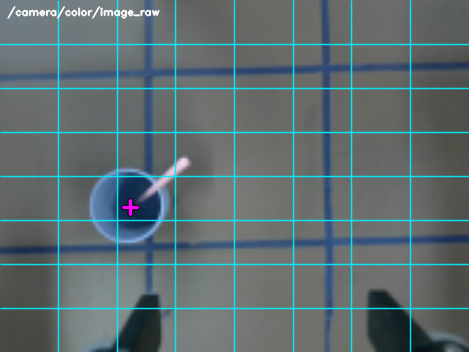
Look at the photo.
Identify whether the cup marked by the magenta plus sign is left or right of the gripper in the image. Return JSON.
{"value": "left"}
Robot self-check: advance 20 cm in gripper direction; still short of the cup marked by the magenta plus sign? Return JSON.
{"value": true}
